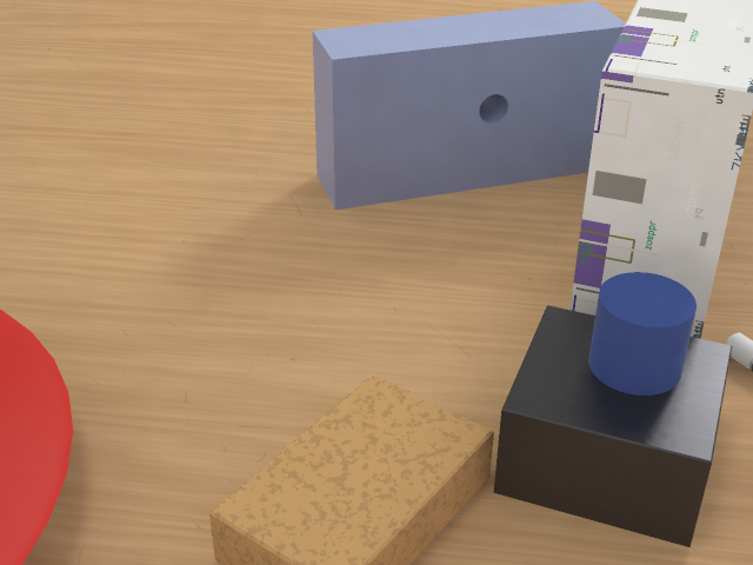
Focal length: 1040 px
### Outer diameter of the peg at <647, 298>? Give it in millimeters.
29 mm

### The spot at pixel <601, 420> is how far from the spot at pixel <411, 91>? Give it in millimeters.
199 mm

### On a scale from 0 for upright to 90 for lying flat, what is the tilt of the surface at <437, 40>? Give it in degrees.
90 degrees

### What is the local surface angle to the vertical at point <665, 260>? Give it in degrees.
0 degrees

